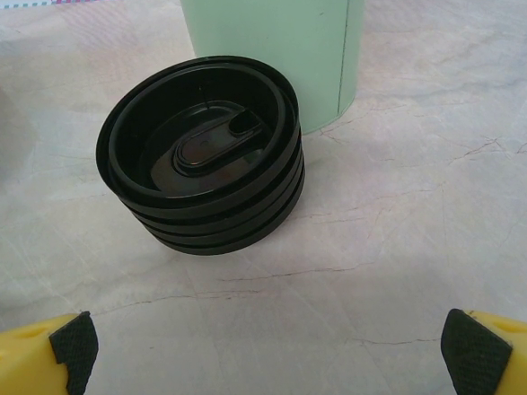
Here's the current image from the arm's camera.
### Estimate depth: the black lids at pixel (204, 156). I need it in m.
roughly 0.16 m

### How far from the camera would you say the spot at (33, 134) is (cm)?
roughly 25 cm

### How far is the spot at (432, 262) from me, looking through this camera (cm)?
roughly 16 cm

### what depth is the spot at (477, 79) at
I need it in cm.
roughly 24 cm

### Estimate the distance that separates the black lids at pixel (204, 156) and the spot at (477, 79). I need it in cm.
roughly 20 cm

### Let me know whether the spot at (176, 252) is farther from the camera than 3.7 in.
yes

